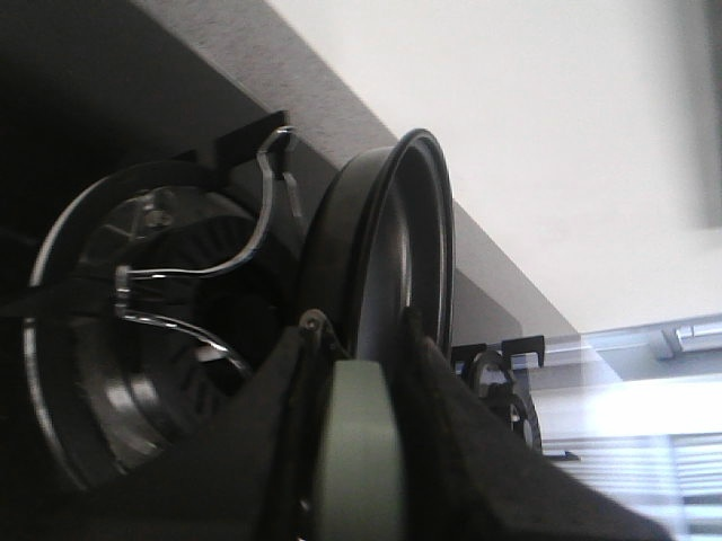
Find the distance between pixel (183, 248) and pixel (257, 429). I need it in metres.
=> 0.180
Would you say pixel (361, 200) sits under 0.08 meters away from the camera? Yes or no?
=> No.
How far is pixel (348, 437) from me, looking through this camera, in metres?
=> 0.090
How far does the camera sit from pixel (402, 41), in metres?
=> 0.461
